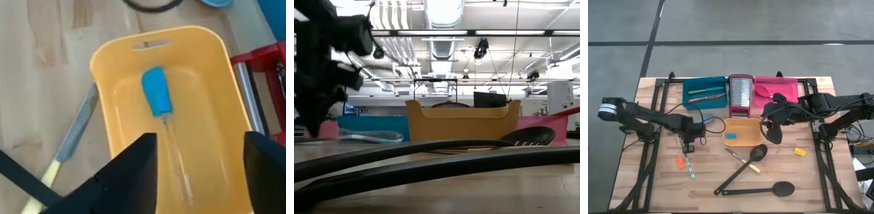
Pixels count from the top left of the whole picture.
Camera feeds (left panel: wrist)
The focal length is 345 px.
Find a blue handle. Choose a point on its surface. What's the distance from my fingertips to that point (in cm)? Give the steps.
Where the fingertips would meet: pixel (207, 150), depth ≈ 10.9 cm
Blue handle: pixel (158, 94), depth ≈ 40.8 cm
Forward = object depth − fingertip depth = 40.8 − 10.9 = 29.9 cm
Right of the fingertips ≈ -2.9 cm
Down from the fingertips ≈ -1.5 cm
Distance = √(forward² + right² + down²) = √(29.9² + (-2.9)² + (-1.5)²) = 30.1 cm
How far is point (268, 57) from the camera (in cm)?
39.1
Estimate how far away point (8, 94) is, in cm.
41.5
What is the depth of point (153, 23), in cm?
46.3
